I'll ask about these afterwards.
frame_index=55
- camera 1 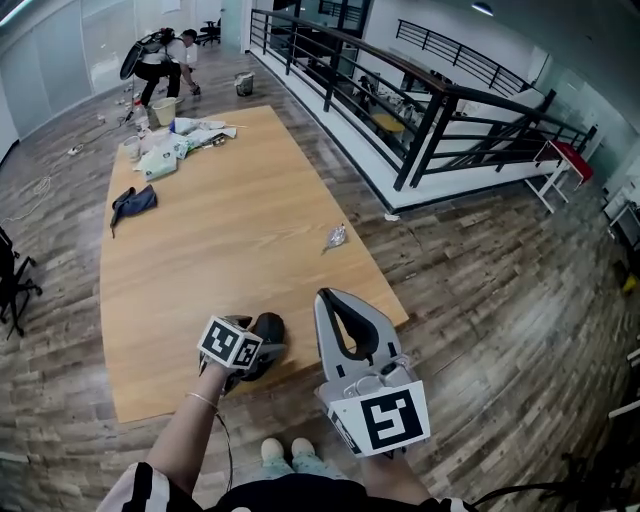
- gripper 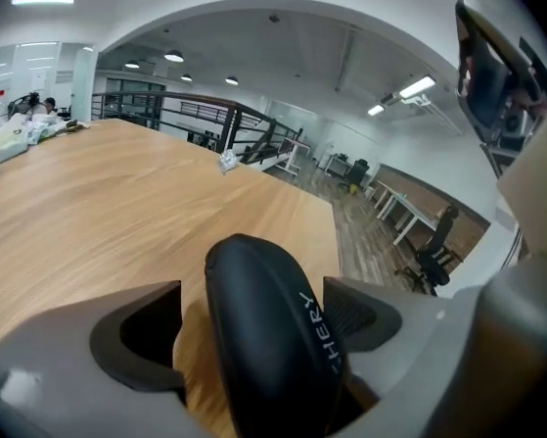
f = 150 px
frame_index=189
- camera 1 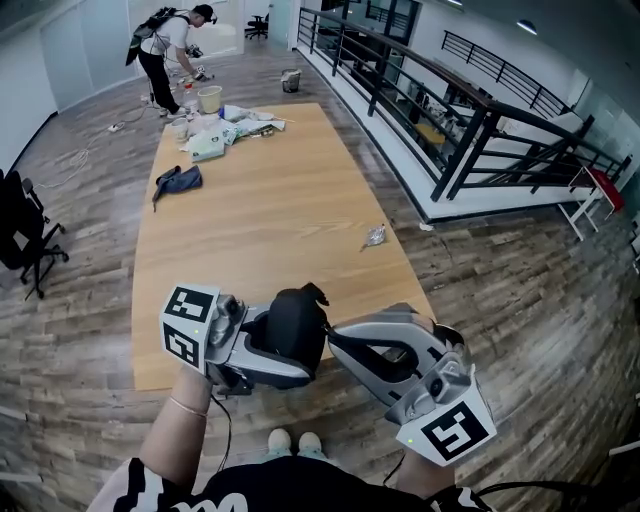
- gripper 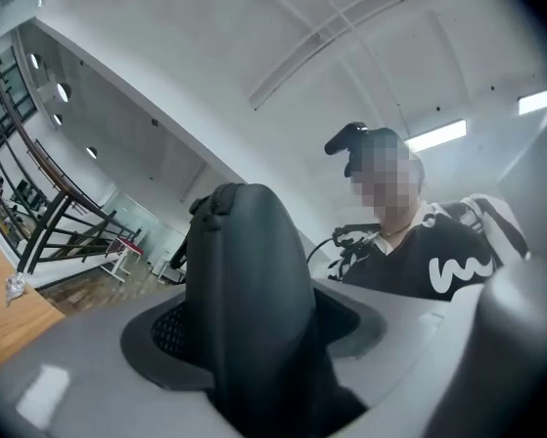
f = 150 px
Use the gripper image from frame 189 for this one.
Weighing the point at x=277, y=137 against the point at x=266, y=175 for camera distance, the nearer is the point at x=266, y=175.
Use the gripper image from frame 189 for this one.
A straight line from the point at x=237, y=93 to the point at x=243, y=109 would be thirty-six centimetres long.
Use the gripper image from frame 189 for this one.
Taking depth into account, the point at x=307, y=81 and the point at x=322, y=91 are twenty-six centimetres apart.
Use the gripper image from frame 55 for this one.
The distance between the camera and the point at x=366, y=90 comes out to three hundred forty-six centimetres.
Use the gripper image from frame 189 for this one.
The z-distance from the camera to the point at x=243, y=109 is one hundred ninety centimetres.
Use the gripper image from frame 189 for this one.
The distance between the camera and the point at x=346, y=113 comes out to one hundred eighty-six centimetres.
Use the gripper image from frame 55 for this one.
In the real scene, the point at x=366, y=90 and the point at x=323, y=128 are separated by two hundred fifteen centimetres, point to point.
